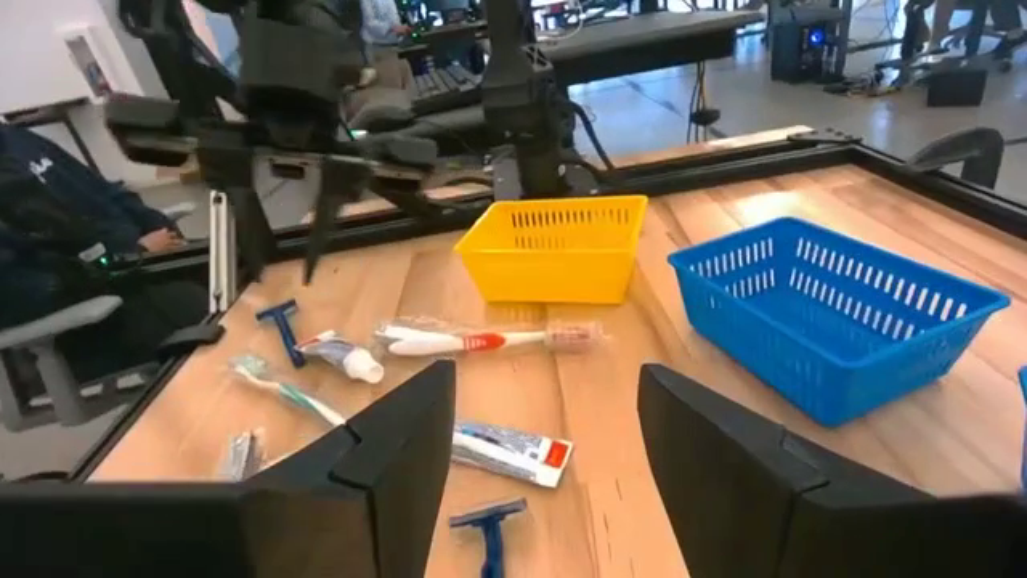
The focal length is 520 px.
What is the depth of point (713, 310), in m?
0.342
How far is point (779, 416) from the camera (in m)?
0.302
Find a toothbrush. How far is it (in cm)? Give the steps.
Position in the image: (408, 342)
Edge pixels: (379, 340), (591, 341)
Size in pixels = √((591 - 379)² + (341 - 340)²) = 212 px
True size ≈ 16.8 cm
Depth = focal length · true size / size in pixels = 520 · 16.8 / 212 = 41.2 cm
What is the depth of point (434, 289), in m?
0.512
